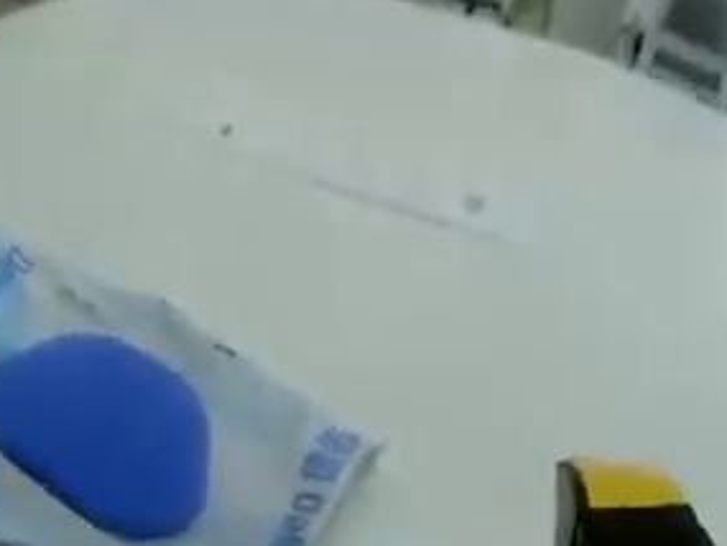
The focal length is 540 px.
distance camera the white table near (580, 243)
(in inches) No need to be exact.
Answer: 15 inches
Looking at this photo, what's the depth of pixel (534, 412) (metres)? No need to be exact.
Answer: 0.25 metres
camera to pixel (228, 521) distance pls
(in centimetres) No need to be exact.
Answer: 18 centimetres
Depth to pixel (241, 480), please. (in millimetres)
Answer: 196 millimetres
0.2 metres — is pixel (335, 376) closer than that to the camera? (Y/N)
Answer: N
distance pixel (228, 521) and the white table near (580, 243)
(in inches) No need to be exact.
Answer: 12 inches
